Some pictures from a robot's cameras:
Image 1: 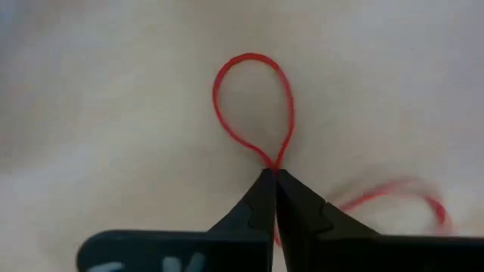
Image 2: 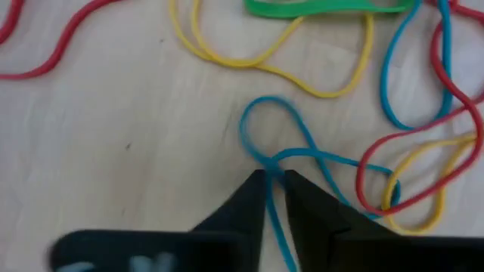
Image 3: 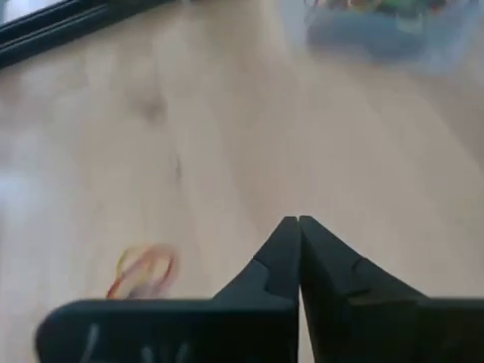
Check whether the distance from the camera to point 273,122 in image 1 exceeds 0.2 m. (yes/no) No
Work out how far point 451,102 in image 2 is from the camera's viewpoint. 0.096 m
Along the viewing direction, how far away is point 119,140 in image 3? 0.357 m
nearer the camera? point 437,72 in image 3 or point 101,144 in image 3 Point 437,72 in image 3
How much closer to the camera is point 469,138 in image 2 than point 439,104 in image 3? 0.182 m
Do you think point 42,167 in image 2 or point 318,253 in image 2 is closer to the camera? Point 318,253 in image 2
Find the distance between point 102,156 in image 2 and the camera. 0.091 m
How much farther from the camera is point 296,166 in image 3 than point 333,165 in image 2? 0.191 m
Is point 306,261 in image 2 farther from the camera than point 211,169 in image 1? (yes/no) No
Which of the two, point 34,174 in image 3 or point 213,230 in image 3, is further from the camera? Point 34,174 in image 3
